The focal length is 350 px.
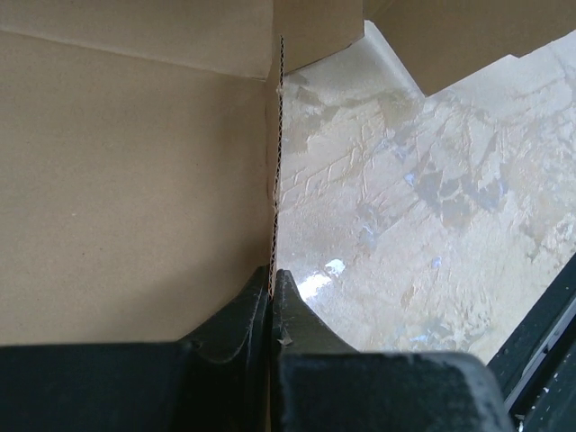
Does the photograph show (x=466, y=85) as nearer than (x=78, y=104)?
No

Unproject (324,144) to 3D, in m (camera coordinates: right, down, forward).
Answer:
(0.017, -0.042, 0.197)

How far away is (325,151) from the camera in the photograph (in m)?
0.196

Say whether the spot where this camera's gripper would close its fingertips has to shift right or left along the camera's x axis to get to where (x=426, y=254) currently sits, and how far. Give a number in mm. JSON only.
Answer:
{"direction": "right", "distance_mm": 88}

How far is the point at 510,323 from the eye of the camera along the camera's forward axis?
0.228 meters

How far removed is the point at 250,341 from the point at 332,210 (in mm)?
122

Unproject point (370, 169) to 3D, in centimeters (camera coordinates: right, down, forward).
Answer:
(4.5, -2.9, 20.6)

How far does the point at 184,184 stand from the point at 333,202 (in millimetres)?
78

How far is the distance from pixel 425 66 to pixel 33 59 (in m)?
0.201

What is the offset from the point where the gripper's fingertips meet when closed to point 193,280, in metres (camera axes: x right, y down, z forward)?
(-0.037, 0.003, 0.008)

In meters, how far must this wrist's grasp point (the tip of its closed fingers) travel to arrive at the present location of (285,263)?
0.028

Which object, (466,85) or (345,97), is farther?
(466,85)

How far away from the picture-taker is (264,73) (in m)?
0.189

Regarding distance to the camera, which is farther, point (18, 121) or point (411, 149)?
point (411, 149)

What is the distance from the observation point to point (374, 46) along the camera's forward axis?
225mm

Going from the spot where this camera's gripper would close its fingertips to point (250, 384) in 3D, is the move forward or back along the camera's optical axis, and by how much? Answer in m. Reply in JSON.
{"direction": "back", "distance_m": 0.087}

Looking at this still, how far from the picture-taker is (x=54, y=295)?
135 mm

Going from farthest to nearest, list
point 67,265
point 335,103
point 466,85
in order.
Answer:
point 466,85 > point 335,103 > point 67,265

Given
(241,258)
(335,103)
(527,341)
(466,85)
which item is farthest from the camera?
(466,85)

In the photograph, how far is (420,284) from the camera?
0.674ft

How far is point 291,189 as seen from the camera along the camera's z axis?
184mm

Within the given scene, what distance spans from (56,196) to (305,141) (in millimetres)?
120

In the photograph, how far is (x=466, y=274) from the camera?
0.221m

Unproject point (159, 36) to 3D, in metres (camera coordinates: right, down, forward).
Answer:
(-0.066, -0.089, 0.170)

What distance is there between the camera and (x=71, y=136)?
147mm

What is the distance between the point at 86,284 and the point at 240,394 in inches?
4.57

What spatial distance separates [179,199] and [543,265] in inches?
9.99
